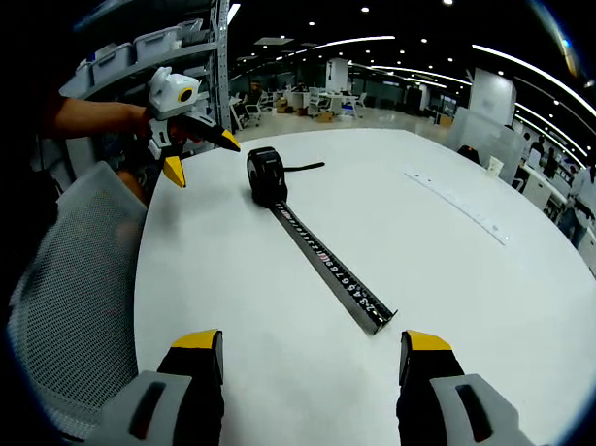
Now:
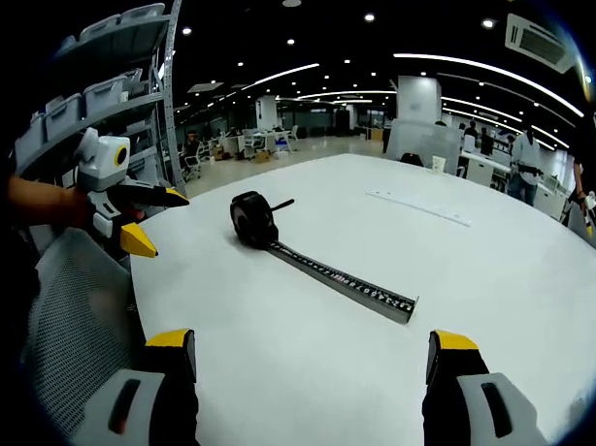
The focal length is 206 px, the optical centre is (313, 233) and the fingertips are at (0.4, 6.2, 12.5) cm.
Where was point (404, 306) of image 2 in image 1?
[376, 315]
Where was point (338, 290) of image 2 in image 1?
[319, 270]
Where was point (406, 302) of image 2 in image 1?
[381, 311]
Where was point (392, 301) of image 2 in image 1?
[367, 303]
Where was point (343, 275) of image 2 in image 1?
[329, 256]
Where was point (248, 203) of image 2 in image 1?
[260, 158]
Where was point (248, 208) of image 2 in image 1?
[259, 164]
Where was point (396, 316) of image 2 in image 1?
[364, 322]
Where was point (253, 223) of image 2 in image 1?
[261, 179]
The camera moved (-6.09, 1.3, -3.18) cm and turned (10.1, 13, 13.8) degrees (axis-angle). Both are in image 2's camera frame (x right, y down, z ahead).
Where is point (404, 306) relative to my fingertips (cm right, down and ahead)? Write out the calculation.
Match in image 1: (376, 315)
Lens distortion: too large to triangulate
Depth ≈ 20.3 cm
Right of the camera ≈ 10.2 cm
Down from the camera ≈ 8.2 cm
Offset = (right, down, depth) - fingertips = (10.2, 8.2, 20.3) - (0.4, 6.2, 12.5) = (9.8, 2.0, 7.8) cm
Between the fingers? no
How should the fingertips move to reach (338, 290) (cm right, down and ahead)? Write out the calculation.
Match in image 1: (319, 270)
Lens distortion: small
Corrected for the turn = (319, 270) rotated by (-10.1, -13, -13.8) degrees = (285, 313)
Parallax in x = 285 - 338 = -53 px
Pixels from centre = 285 - 313 = -28 px
Depth = (focal length × move right - pixels from centre × move ahead) / parallax = (206 × (-6.09) - (-28) × (-3.18)) / (-53) = (-1254.54 - 89.04) / (-53) = -1343.58 / (-53) = 25.4 cm
Right of the camera ≈ 3.2 cm
Down from the camera ≈ 7.3 cm
Offset = (right, down, depth) - fingertips = (3.2, 7.3, 25.4) - (0.4, 6.2, 12.5) = (2.8, 1.1, 12.9) cm
Between the fingers? no
